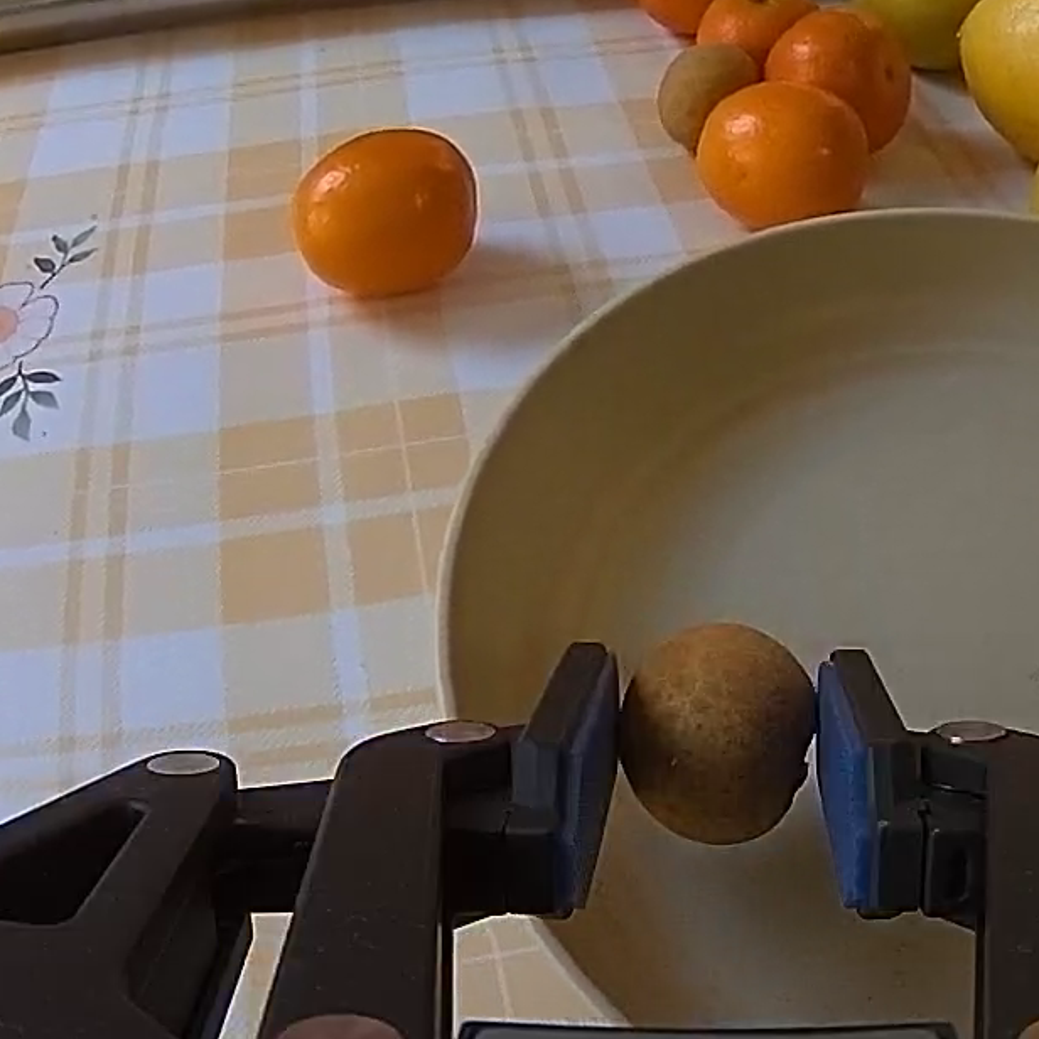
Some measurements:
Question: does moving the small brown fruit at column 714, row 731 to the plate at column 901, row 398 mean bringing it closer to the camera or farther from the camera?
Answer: Farther.

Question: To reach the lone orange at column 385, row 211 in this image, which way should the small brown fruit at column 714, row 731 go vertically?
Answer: Up.

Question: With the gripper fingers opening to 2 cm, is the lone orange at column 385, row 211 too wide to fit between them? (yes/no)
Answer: Yes.

